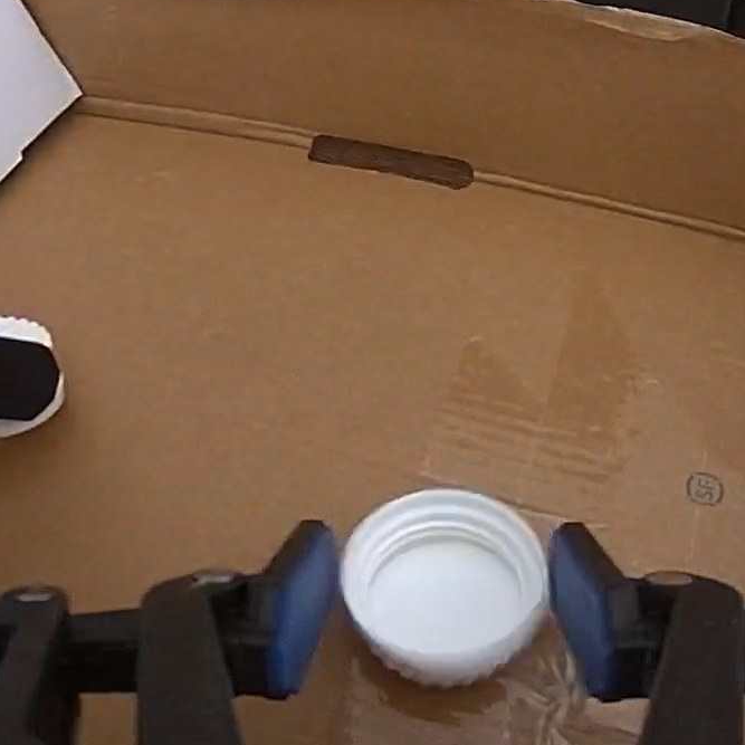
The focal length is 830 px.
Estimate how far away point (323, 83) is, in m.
0.27
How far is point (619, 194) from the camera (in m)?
0.27
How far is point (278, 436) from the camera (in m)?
0.21
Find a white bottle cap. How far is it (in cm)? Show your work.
Pixel: (445, 573)
Endpoints: (367, 641), (526, 521)
Apparent span = √((526 − 367)² + (641 − 521)²) = 199 px
True span ≈ 3.7 cm
Depth = focal length × true span ÷ apparent span = 830 × 3.7 ÷ 199 = 15.4 cm
